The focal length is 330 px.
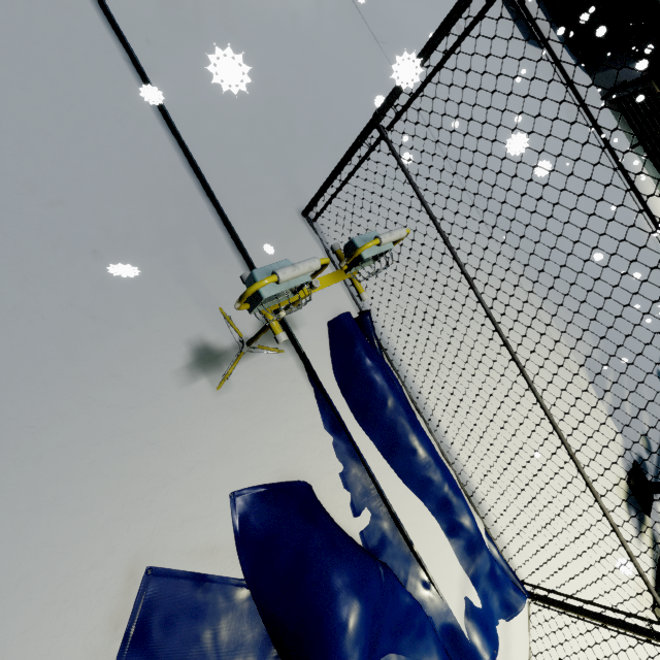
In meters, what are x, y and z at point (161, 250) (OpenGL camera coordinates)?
(-1.60, 0.76, -3.13)

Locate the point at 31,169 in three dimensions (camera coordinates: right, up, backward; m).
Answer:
(-2.52, 1.35, -2.79)

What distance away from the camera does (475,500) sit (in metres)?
3.97

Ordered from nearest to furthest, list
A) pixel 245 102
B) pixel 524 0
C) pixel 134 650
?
pixel 134 650 < pixel 245 102 < pixel 524 0

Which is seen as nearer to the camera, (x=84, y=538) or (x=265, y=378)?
(x=84, y=538)

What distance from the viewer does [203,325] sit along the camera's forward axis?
10.2 feet

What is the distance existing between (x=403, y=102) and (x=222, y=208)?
189 inches

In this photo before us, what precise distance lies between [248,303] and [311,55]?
18.1 feet

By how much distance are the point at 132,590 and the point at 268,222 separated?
3.40m

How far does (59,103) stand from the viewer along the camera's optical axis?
10.1 feet

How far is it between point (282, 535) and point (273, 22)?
674 cm

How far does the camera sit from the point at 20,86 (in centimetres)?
295

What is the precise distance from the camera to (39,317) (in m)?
2.49

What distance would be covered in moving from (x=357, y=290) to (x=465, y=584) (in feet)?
11.3

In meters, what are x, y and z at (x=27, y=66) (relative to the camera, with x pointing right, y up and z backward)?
(-2.79, 2.43, -3.04)

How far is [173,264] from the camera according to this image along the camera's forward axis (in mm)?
3145

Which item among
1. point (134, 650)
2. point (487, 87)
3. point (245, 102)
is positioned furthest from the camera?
point (487, 87)

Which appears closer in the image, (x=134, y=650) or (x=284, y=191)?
(x=134, y=650)

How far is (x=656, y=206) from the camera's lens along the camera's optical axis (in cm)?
1691

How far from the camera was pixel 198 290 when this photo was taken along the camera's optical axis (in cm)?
320

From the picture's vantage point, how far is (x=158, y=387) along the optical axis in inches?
108

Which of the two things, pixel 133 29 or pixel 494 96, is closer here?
pixel 133 29

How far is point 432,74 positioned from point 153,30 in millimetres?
3369
